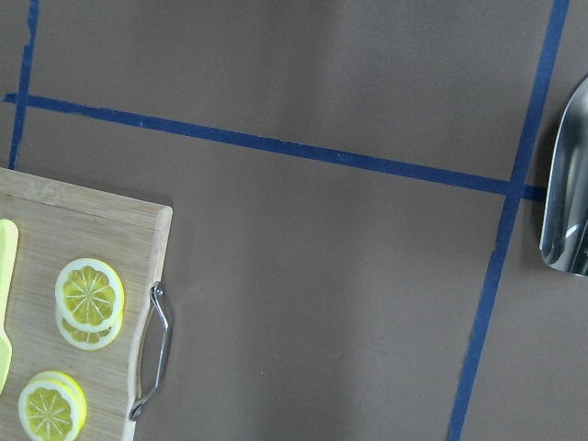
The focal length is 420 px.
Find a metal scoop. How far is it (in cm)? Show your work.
Position in the image: (564, 234)
Endpoints: (563, 113), (563, 270)
Size in pixels = 270 - 113 = 157 px
Actual size ≈ 10.5 cm
Depth = focal length × actual size / size in pixels = 420 × 10.5 / 157 = 28.1 cm
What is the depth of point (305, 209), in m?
0.33
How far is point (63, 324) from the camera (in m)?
0.34
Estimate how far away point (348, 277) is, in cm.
32.3
